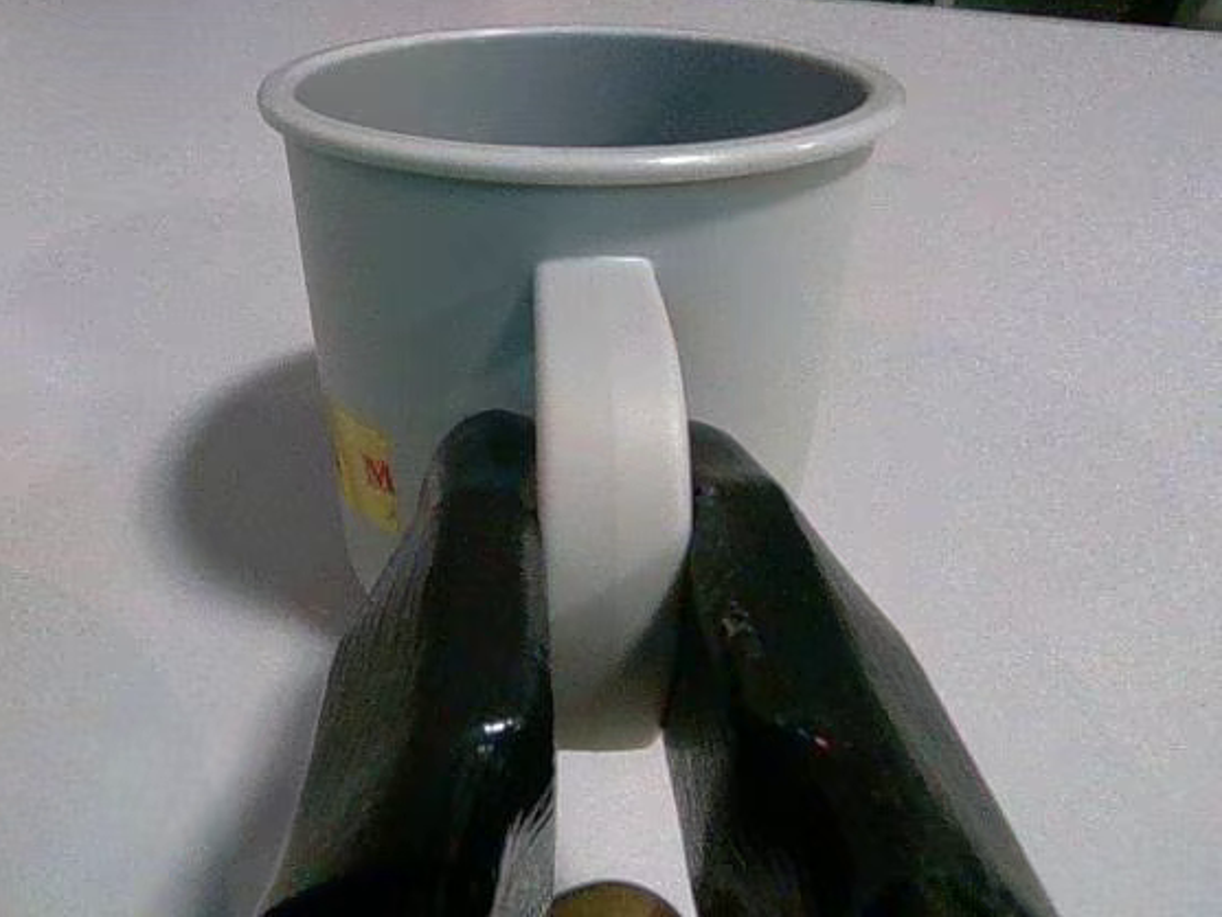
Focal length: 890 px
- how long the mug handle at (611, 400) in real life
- ~4.9 cm
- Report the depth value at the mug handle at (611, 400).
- ~7.4 cm
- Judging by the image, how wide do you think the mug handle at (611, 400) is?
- ~1.2 cm
